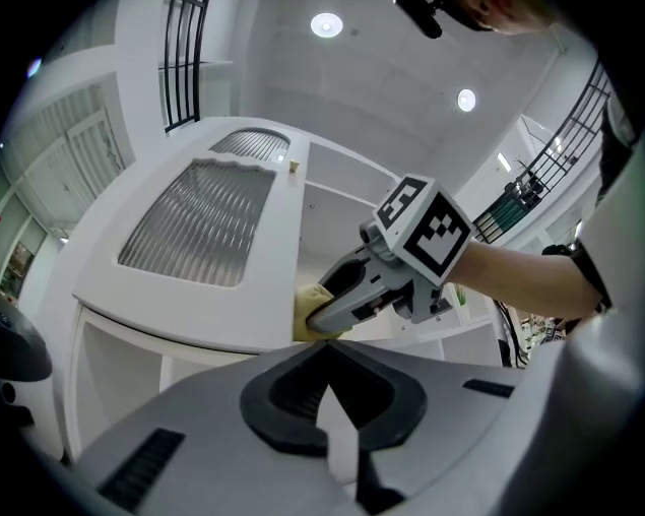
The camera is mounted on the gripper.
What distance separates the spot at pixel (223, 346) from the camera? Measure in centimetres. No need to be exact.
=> 11 centimetres
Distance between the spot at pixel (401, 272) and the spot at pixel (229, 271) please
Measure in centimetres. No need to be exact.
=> 17 centimetres
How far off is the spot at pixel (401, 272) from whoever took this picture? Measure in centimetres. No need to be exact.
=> 12 centimetres
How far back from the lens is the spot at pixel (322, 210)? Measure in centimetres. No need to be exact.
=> 38 centimetres
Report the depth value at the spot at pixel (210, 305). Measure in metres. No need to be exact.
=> 0.13 metres
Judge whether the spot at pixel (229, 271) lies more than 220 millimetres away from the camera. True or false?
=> false
